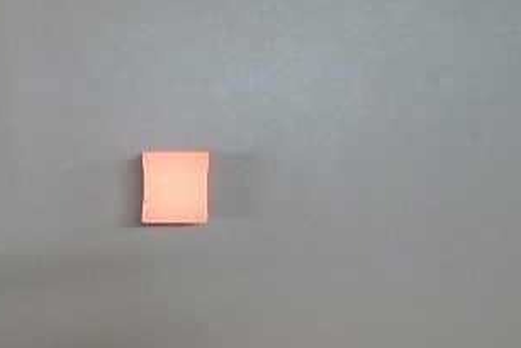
The span of the orange block at (177, 175) from edge to edge is 2 inches.
